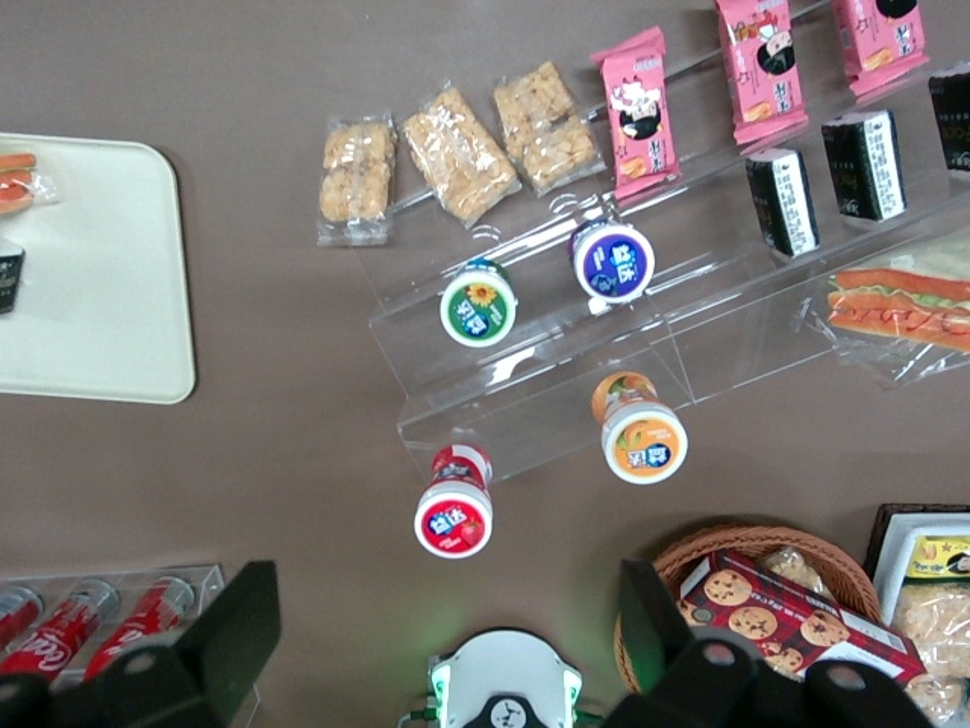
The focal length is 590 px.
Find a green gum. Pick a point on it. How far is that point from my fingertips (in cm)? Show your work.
Where the fingertips would meet: pixel (455, 565), depth ~ 15.5 cm
Green gum: pixel (478, 308), depth ~ 42.7 cm
Forward = object depth - fingertip depth = 42.7 - 15.5 = 27.2 cm
Right of the fingertips ~ 0.0 cm
Down from the fingertips ~ -9.4 cm
Distance = sqrt(forward**2 + right**2 + down**2) = sqrt(27.2**2 + 0.0**2 + (-9.4)**2) = 28.8 cm
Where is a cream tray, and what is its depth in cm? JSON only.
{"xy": [91, 288], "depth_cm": 59.8}
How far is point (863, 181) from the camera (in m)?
0.422
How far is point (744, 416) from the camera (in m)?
0.627
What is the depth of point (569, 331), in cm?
60.3
